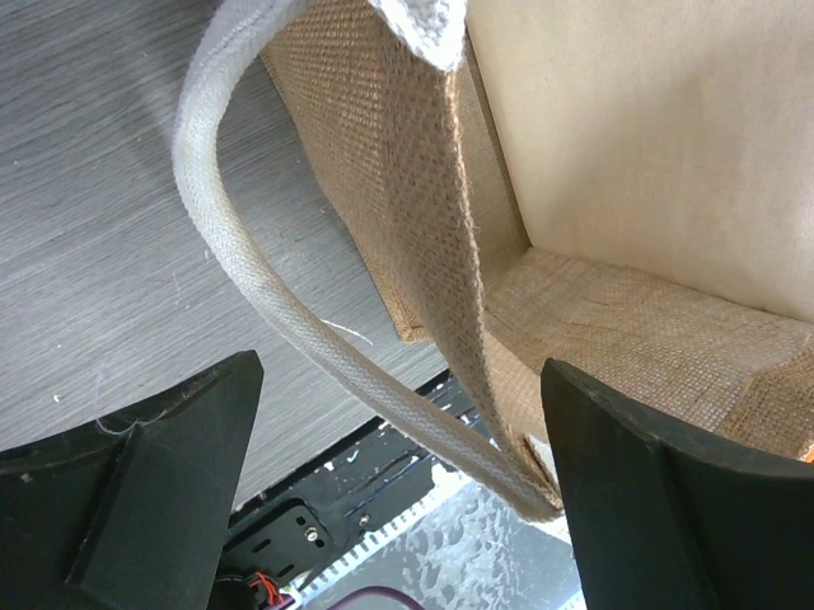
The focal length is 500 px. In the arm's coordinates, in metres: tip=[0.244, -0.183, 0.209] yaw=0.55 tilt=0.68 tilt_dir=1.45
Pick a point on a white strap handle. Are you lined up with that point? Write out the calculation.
White strap handle: pixel (244, 26)
Where the gripper would land if it went straight down: (263, 230)
Offset right in the picture ~ -0.040 m
Offset up in the picture ~ 0.083 m
Picture right, in the arm's axes = (cos(yaw), sin(yaw)) = (cos(0.55), sin(0.55)) = (0.853, 0.523)
Picture up, in the arm's axes = (-sin(yaw), cos(yaw)) = (-0.523, 0.853)
Move = offset right * picture right + offset up * picture up = -0.040 * (0.853, 0.523) + 0.083 * (-0.523, 0.853) = (-0.078, 0.050) m
Goal = tip + move = (0.244, -0.183) + (-0.078, 0.050) = (0.166, -0.133) m
Length of the move = sqrt((-0.078)**2 + 0.050**2) = 0.093 m
Lined up (within 0.02 m)? 0.093 >= 0.02, so no
